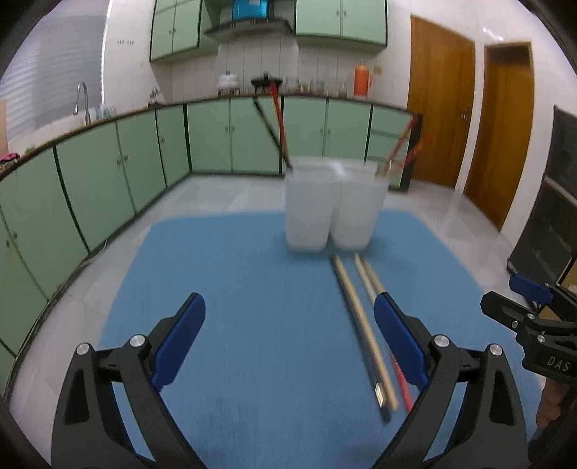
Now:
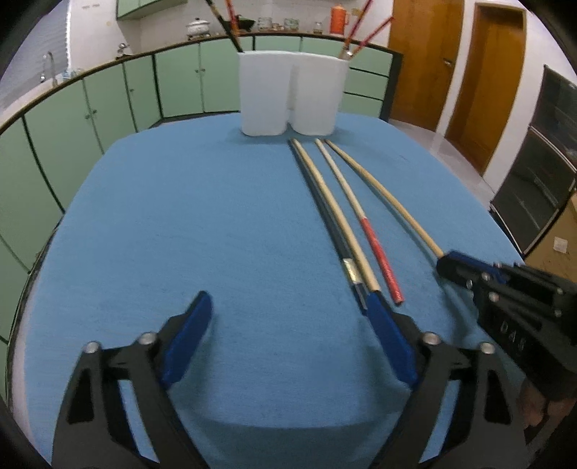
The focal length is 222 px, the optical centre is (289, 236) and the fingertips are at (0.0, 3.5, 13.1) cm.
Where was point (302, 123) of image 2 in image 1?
[342, 239]
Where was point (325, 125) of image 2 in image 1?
[362, 240]
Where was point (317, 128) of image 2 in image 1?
[355, 242]
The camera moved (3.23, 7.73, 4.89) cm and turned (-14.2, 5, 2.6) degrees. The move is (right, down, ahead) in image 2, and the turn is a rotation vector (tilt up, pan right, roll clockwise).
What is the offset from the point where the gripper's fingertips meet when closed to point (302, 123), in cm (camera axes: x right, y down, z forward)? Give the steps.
Match in image 1: (342, 239)
Lens distortion: too large to triangulate
Estimated depth: about 28.8 cm
Right of the camera: about 1.7 cm
Down from the camera: about -16.1 cm
From the fingertips = (right, down, depth) - fingertips = (1.7, -16.1, 28.8) - (0.0, 3.5, 13.1) = (1.7, -19.6, 15.7) cm
If I closed now, would that point be between the fingertips? no
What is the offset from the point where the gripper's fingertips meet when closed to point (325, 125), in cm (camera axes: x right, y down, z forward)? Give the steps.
Match in image 1: (362, 240)
Lens distortion: too large to triangulate
Estimated depth: about 29.1 cm
Right of the camera: about 5.1 cm
Down from the camera: about -16.1 cm
From the fingertips = (right, down, depth) - fingertips = (5.1, -16.1, 29.1) - (0.0, 3.5, 13.1) = (5.1, -19.6, 16.0) cm
If I closed now, would that point be between the fingertips? no
